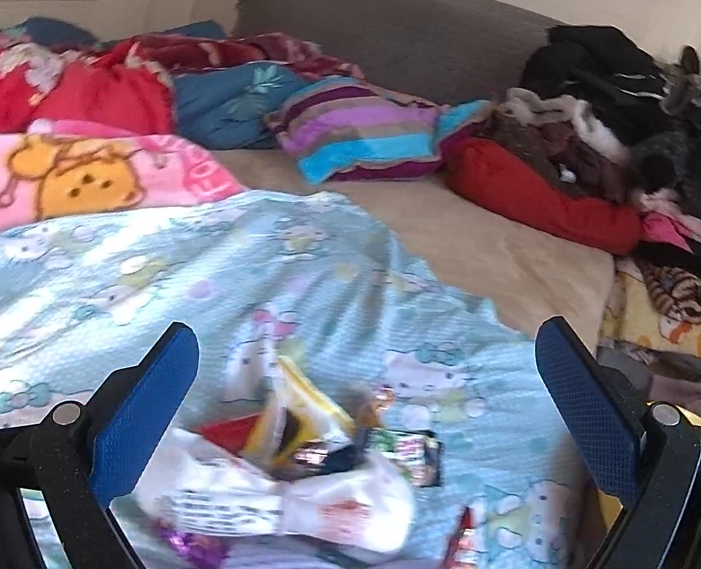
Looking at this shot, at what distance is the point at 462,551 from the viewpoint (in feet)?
0.673

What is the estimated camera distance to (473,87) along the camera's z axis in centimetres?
140.7

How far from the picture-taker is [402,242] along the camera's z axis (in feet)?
2.155

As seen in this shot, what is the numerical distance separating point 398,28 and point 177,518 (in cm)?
179.5

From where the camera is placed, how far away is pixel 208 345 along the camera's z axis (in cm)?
35.4

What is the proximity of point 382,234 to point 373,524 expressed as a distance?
49.3cm

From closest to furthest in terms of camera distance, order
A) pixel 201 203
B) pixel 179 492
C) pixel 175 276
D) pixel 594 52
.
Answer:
pixel 179 492 → pixel 175 276 → pixel 201 203 → pixel 594 52

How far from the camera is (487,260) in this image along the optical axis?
0.669 m

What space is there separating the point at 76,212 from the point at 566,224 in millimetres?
933

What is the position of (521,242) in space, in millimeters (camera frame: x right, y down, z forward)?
(342, -76, 778)

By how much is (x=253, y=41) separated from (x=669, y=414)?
1498mm

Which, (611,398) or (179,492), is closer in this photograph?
(611,398)

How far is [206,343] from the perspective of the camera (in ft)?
1.171

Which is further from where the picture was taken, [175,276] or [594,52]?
[594,52]

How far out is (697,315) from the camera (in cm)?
72.5

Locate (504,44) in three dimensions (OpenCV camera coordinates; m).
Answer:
(0.595, -0.898, 1.308)

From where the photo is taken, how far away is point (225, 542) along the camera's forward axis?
20.2 centimetres

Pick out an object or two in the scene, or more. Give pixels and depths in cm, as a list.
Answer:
- yellow-and-white wrapper [294,392]: 26.9 cm
- white crumpled plastic bag [294,500]: 19.8 cm
